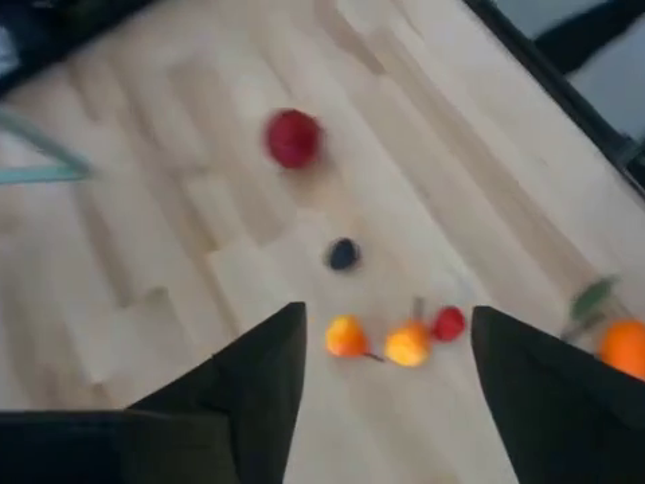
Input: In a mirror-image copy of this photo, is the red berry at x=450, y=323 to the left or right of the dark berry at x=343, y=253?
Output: Left.
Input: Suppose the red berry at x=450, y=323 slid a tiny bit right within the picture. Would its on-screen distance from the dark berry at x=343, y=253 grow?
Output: Yes.
